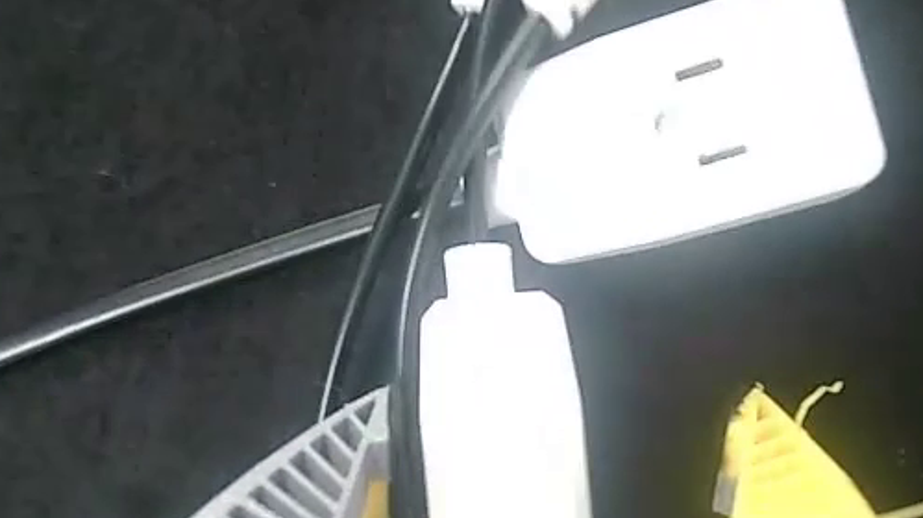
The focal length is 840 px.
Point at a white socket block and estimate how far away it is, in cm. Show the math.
Location: (700, 123)
Edge pixels: (497, 177), (862, 71)
Span in pixels = √((862 − 497)² + (177 − 71)²) = 380 px
True span ≈ 5.0 cm
Distance = focal length × true span ÷ span in pixels = 840 × 5.0 ÷ 380 = 11.1 cm
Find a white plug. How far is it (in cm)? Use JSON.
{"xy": [502, 494], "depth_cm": 10.3}
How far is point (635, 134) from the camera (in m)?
0.115
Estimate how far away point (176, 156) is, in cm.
14.1
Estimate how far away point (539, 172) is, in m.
0.118
